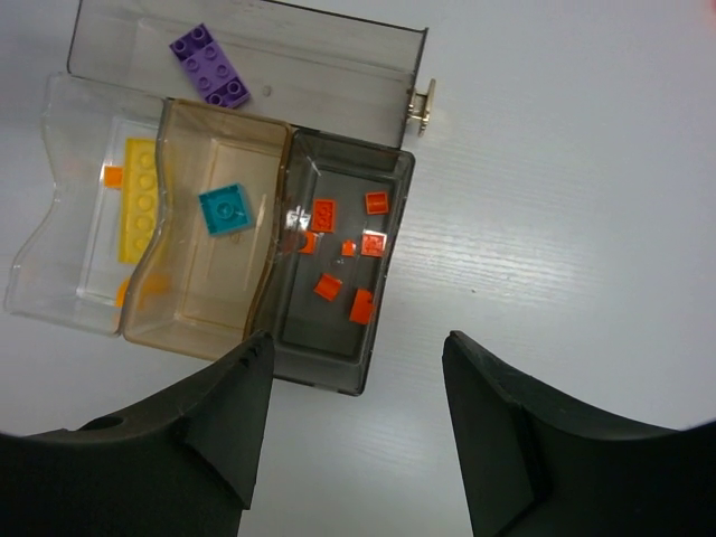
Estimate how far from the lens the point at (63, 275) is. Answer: 345 mm
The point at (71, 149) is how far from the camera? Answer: 343 mm
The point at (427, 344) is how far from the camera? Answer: 344 mm
